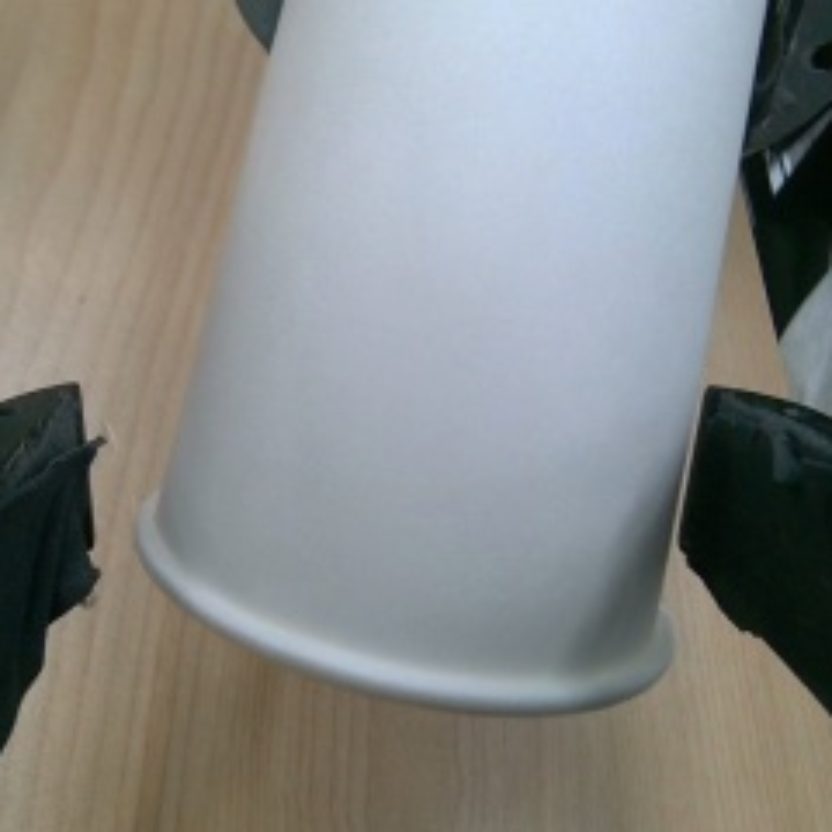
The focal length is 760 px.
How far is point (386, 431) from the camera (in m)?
0.07
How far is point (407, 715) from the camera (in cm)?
17.5
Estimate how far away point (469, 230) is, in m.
0.07
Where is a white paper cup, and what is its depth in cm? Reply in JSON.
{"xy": [407, 521], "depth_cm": 6.6}
